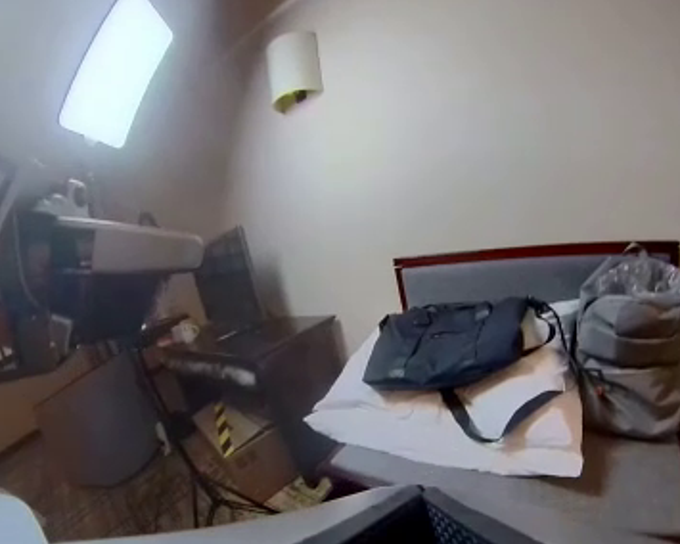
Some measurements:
Estimate depth: the spot at (272, 240). Reply in plain English.
Around 1533 mm.
Depth estimate for the spot at (219, 313), please. Reply in plain English.
1651 mm from the camera.
What is the distance between the camera and the spot at (393, 163)? Reply in plain English.
I'd say 1004 mm.
Out of the spot at (349, 104) and the spot at (213, 200), which is closer in? Reply in plain English.
Going with the spot at (349, 104).
Camera distance of the spot at (493, 196)? Reply in plain English.
Maybe 797 mm.
How much distance separates the camera from the spot at (531, 370)? Reply in plain English.
510 mm or so.
What is the distance between the spot at (393, 163) and the spot at (272, 240), measured point to point? Reply in plain English.
Just about 766 mm.
